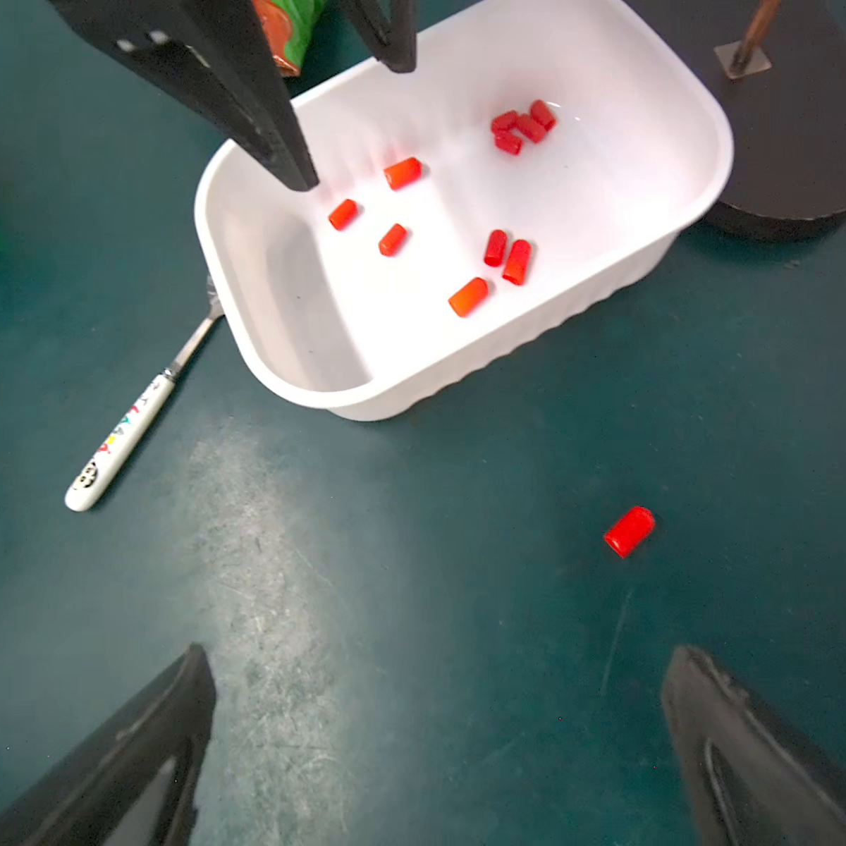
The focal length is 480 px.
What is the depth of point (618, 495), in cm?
24.5
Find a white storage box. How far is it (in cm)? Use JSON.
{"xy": [352, 336], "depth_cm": 28.8}
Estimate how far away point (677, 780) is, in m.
0.207
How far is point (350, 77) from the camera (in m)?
0.260
